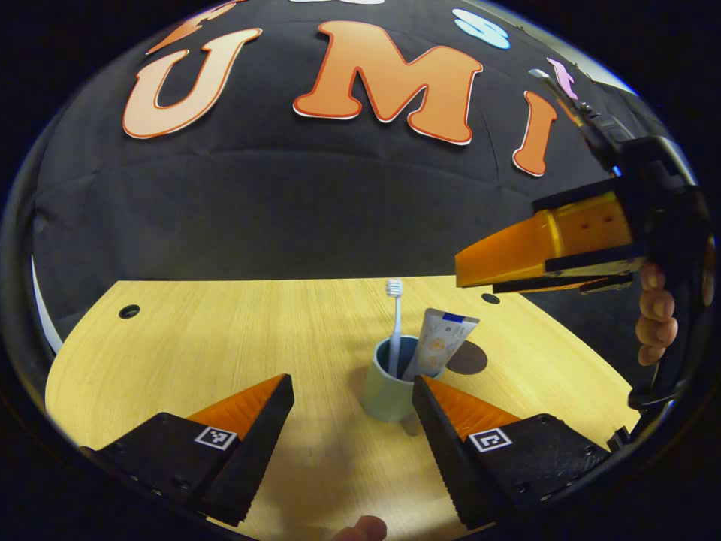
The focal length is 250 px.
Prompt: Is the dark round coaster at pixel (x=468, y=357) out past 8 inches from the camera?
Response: Yes

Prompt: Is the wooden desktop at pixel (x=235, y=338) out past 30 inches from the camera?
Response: No

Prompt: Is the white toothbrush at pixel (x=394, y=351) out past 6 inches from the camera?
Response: Yes

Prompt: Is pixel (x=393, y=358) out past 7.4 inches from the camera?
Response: Yes

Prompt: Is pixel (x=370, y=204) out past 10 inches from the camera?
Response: Yes

